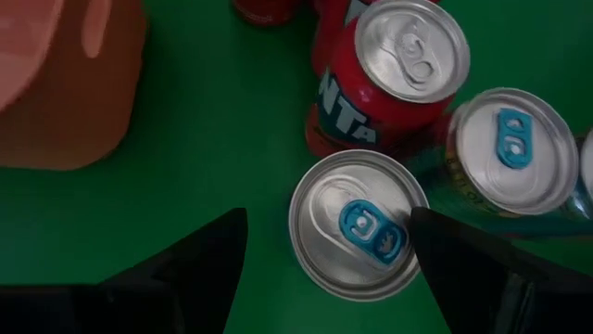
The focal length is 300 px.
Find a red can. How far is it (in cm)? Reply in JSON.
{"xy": [396, 73], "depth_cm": 13.3}
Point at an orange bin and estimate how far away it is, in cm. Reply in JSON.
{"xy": [72, 40], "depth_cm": 13.1}
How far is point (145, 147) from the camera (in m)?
0.229
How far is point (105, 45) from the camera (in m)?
0.160
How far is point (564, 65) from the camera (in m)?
0.296
